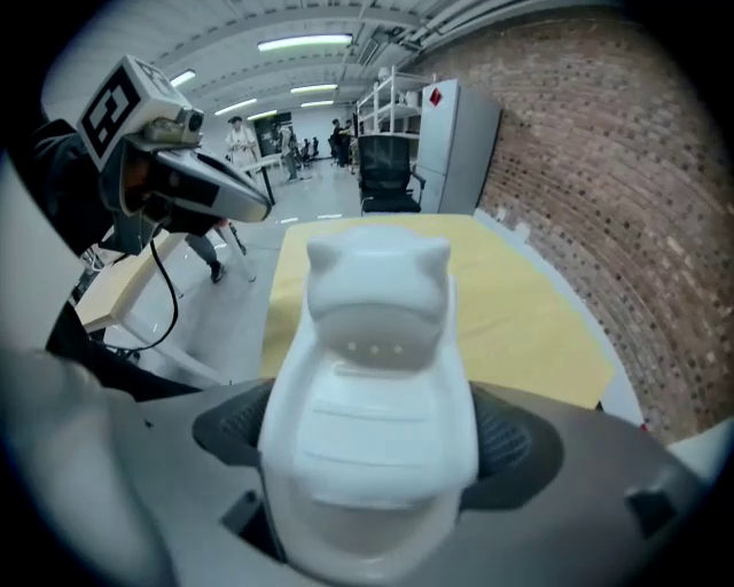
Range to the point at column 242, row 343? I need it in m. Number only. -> 0.91
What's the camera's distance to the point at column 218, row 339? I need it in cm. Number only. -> 91
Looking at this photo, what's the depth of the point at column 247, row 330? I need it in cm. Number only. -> 97
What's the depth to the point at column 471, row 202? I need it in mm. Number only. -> 1528
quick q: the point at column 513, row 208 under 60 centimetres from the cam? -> No
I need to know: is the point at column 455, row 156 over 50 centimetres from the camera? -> Yes
